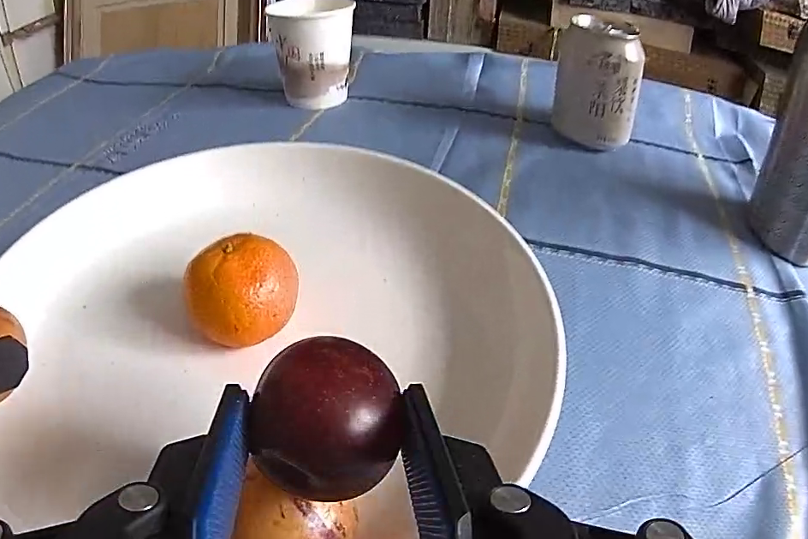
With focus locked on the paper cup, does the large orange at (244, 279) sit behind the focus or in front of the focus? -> in front of the focus
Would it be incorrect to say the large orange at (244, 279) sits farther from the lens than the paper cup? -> yes
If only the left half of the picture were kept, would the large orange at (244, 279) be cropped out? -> no
